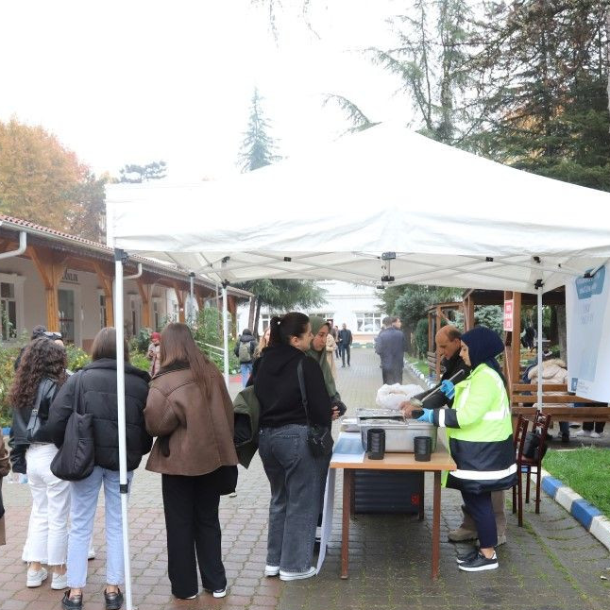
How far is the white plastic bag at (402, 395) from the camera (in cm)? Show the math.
Opposite edges: (376, 391), (421, 392)
Real size ≈ 37.1 cm
Size in pixels = sqrt((421 - 376)^2 + (392 - 391)^2) = 45 px
Focal length ≈ 690 px
Distance = focal length * real size / size in pixels = 690 * 37.1 / 45 = 568.9 cm
